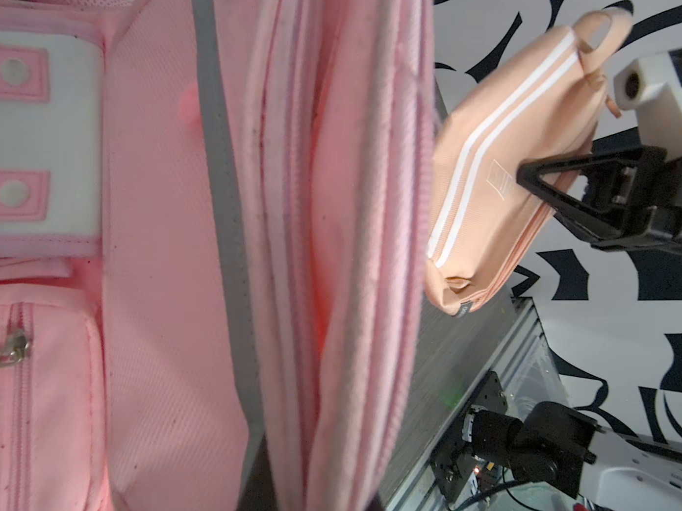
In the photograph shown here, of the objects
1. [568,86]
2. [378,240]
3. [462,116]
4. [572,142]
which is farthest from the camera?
[572,142]

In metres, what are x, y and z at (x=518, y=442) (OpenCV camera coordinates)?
(0.220, 0.221, 0.451)

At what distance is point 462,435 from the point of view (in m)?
0.510

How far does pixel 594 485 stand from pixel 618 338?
1.158ft

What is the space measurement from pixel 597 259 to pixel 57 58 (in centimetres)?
76.8

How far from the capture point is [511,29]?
0.569 meters

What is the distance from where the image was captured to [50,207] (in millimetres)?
178

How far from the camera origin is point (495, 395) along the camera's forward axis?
580 mm

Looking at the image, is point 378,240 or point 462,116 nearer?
point 378,240

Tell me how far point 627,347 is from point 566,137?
0.550 m

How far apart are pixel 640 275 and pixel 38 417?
0.778 meters

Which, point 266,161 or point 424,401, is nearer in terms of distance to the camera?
point 266,161

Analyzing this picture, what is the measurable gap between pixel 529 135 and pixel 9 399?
0.373 m

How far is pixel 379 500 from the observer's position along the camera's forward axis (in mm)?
65

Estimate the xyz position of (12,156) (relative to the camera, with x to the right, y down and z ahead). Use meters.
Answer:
(-0.196, -0.055, 0.173)

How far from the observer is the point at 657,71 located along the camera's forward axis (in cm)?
26.3

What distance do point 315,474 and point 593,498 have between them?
48.7 cm

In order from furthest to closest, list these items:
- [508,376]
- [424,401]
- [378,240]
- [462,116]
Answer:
[508,376], [424,401], [462,116], [378,240]

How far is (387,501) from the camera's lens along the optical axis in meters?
0.415

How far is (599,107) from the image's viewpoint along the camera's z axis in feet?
0.888

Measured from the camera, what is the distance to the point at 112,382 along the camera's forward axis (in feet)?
0.542

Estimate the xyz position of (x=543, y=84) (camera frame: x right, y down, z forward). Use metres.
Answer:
(0.143, -0.115, 0.249)

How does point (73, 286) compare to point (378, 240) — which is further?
point (73, 286)
